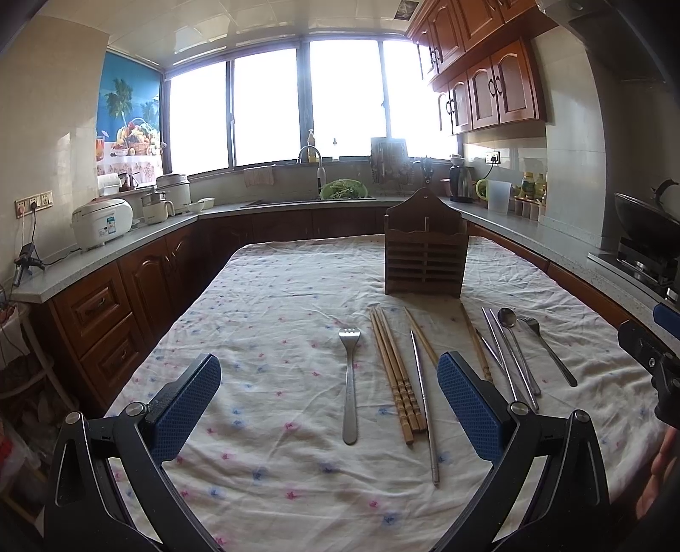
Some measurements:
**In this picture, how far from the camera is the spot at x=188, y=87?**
1702 mm

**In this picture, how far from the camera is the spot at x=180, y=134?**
1886 mm

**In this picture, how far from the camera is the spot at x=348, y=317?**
394 mm

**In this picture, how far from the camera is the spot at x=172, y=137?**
1891 mm

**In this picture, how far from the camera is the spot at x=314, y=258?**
667 mm

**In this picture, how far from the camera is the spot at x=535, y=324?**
307 mm

